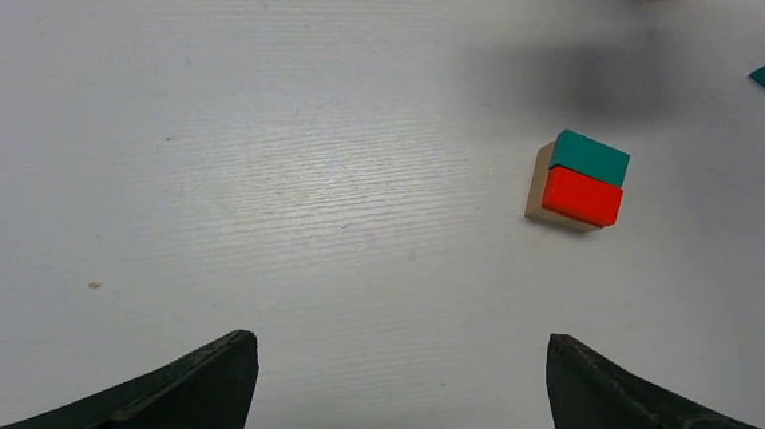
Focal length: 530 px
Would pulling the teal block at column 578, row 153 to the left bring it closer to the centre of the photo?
yes
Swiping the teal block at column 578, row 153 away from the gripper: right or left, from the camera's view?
right
